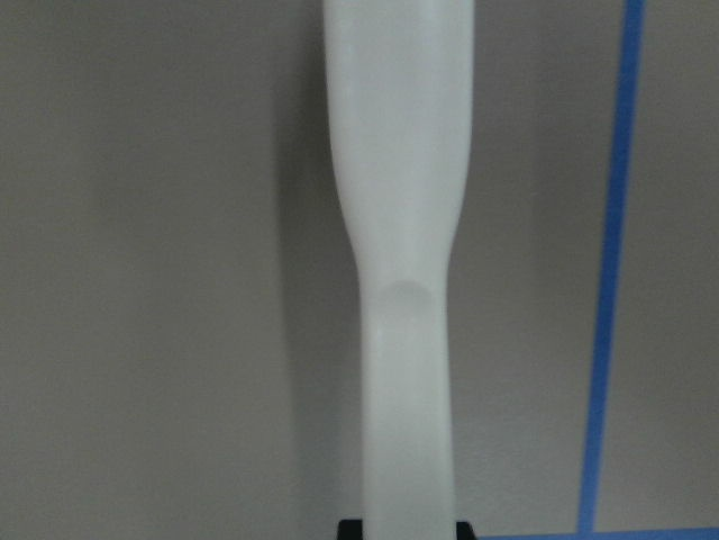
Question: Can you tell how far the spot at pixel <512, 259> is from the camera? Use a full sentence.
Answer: The camera is separated from the spot at pixel <512, 259> by 10.8 inches.

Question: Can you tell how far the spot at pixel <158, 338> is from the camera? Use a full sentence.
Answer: The camera is separated from the spot at pixel <158, 338> by 11.0 inches.

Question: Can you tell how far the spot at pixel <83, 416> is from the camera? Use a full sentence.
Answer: The camera is separated from the spot at pixel <83, 416> by 11.3 inches.

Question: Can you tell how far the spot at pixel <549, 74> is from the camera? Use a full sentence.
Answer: The camera is separated from the spot at pixel <549, 74> by 10.2 inches.

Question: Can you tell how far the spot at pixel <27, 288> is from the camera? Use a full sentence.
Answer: The camera is separated from the spot at pixel <27, 288> by 10.8 inches.

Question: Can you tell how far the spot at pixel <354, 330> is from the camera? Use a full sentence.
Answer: The camera is separated from the spot at pixel <354, 330> by 11.0 inches.

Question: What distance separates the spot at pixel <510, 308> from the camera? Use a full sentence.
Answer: The depth of the spot at pixel <510, 308> is 11.0 inches.

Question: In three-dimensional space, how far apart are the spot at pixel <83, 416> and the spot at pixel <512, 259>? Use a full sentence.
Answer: Measured in 3D, the distance from the spot at pixel <83, 416> to the spot at pixel <512, 259> is 9.8 inches.

